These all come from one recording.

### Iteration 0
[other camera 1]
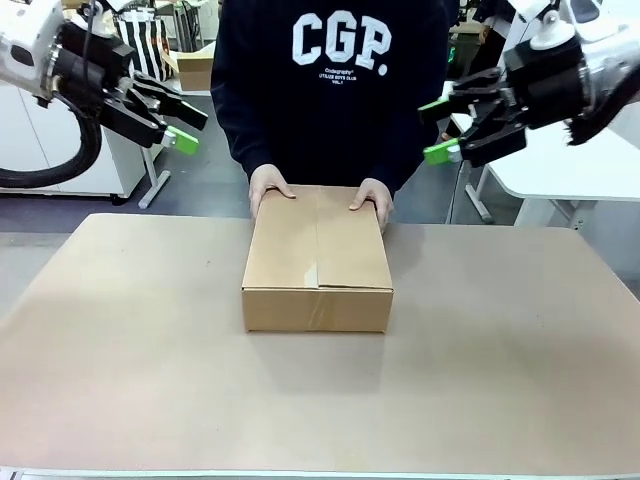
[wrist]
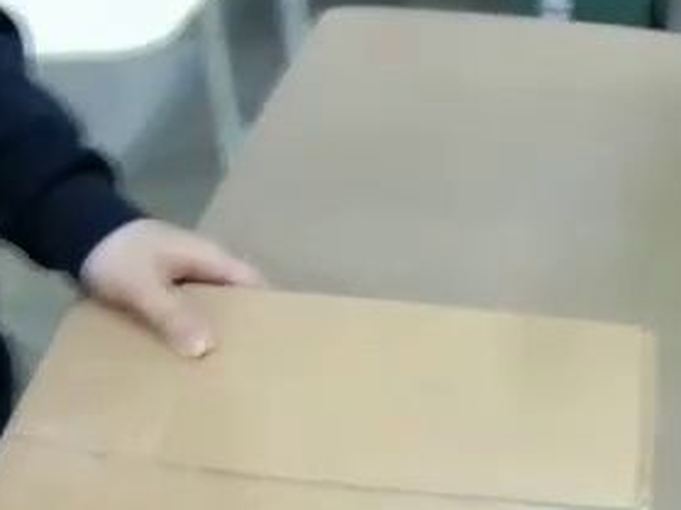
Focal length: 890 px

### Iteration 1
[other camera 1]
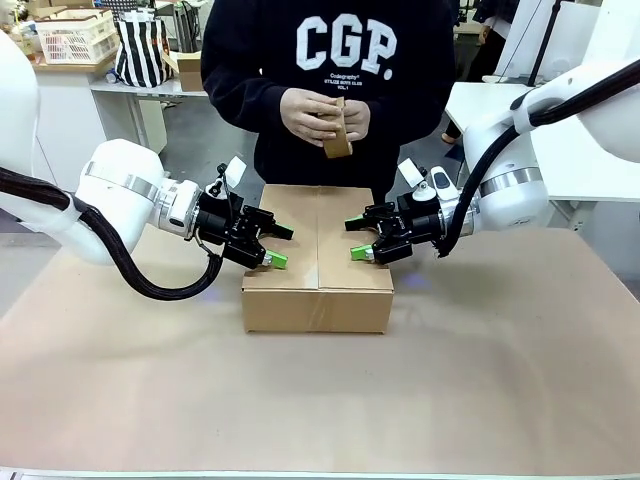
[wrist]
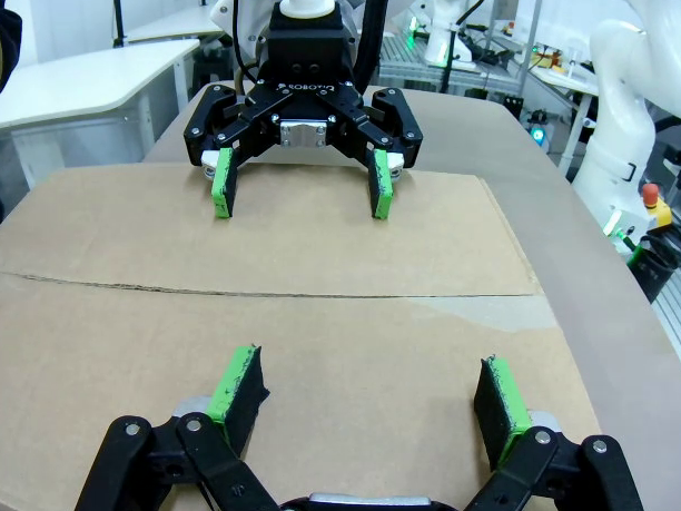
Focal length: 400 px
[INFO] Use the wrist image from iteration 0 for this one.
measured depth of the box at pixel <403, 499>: 41.6 centimeters
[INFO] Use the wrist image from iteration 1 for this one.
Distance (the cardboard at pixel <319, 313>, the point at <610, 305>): 32.3 centimeters
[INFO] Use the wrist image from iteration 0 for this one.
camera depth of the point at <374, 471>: 42.9 centimeters
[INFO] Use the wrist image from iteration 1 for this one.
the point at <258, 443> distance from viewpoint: 12.2 centimeters
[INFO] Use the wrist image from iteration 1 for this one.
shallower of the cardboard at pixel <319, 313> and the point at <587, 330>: the cardboard at pixel <319, 313>
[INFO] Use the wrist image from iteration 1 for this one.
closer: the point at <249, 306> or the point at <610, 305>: the point at <249, 306>
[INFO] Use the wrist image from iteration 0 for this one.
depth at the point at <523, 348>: 47.3 centimeters
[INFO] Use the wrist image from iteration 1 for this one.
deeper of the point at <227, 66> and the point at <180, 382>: the point at <227, 66>
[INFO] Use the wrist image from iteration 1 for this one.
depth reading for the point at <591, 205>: 59.0 centimeters
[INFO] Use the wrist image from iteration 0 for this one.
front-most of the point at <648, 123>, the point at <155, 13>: the point at <648, 123>
